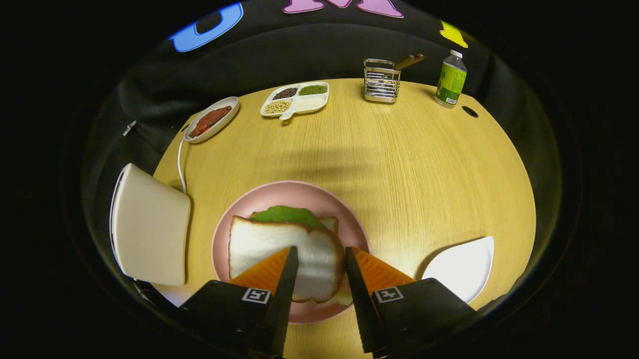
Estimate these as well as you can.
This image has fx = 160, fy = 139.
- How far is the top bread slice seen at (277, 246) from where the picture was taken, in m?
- 0.146 meters
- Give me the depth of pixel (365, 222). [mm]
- 190 millimeters
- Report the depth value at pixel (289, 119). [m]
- 0.312 meters
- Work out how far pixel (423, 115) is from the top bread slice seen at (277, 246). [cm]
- 37.1 centimeters
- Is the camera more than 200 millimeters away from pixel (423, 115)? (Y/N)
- Y
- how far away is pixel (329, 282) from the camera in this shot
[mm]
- 124 millimeters
